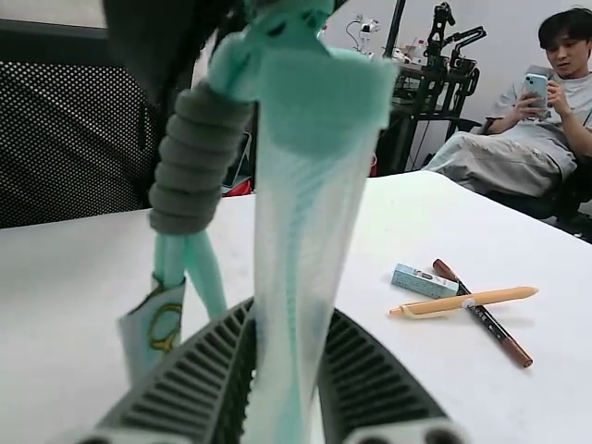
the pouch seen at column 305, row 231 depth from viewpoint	9.7 cm
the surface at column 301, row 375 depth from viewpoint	11.3 cm
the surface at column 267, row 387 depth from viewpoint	11.8 cm
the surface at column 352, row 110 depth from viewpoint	8.5 cm
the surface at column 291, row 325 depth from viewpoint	10.7 cm
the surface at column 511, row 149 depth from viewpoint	145.9 cm
